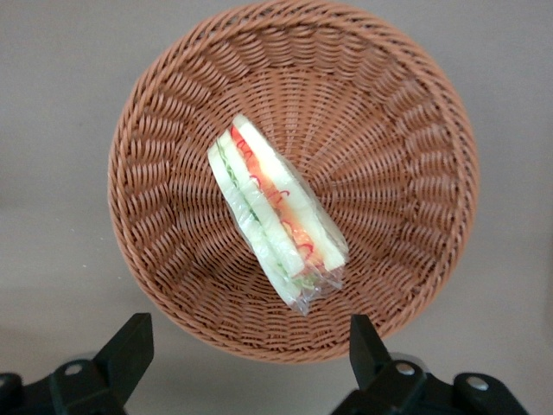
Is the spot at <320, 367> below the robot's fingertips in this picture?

Yes.

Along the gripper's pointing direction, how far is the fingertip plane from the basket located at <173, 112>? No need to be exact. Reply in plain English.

The along-axis distance from the fingertips to the basket located at <173, 112> works out to 133 mm.

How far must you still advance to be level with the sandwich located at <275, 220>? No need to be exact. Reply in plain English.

The along-axis distance from the fingertips to the sandwich located at <275, 220> works out to 65 mm.

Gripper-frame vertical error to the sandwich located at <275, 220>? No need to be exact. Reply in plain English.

In the end effector's frame, the vertical correction needed to align with the sandwich located at <275, 220> is 36 mm up.

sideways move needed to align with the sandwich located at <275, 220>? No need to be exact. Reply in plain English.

The lateral offset of the sandwich located at <275, 220> from the gripper fingertips is 10 mm to the right.

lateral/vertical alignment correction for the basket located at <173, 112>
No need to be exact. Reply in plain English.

The in-plane displacement between the gripper axis and the basket located at <173, 112> amounts to 74 mm to the left and 114 mm up.

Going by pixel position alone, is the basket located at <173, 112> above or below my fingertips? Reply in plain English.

The basket located at <173, 112> appears above the fingertips in the picture.

